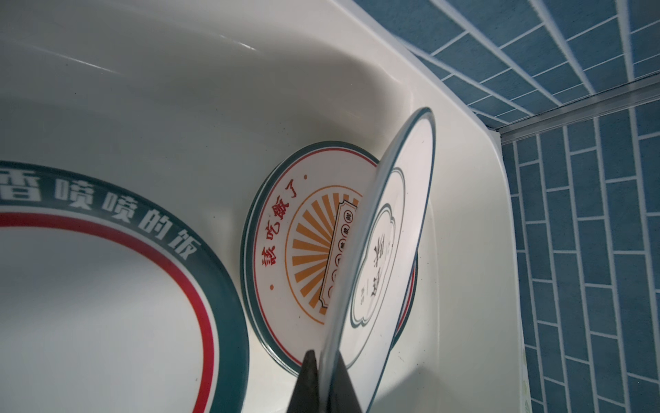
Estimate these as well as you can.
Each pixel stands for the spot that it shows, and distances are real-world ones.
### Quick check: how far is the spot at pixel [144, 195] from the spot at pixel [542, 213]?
70.8 centimeters.

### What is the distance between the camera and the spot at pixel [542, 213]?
51.4 centimeters.

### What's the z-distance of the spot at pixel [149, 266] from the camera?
11.2 centimeters.

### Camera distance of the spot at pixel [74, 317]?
9.8 centimeters.

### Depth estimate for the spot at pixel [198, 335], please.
12.2 centimeters.

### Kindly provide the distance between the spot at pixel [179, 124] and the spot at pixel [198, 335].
11.3 centimeters.

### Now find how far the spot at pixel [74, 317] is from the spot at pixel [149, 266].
3.2 centimeters.

